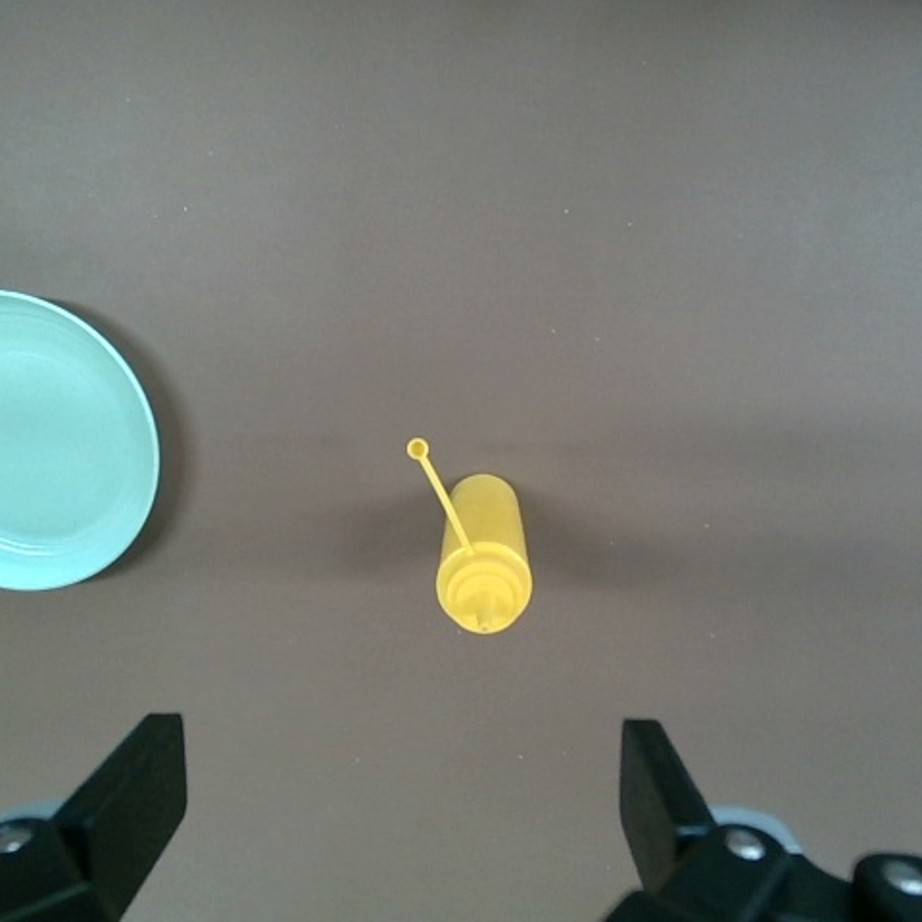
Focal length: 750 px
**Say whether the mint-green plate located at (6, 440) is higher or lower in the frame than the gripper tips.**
Higher.

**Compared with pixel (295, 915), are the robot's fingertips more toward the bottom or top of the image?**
Top.

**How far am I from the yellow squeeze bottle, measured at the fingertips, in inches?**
7.6 inches.

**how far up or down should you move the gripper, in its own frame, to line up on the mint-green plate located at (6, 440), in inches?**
Up by 1.4 inches.

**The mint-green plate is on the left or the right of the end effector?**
Left.

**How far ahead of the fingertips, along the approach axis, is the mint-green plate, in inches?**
13.4 inches.

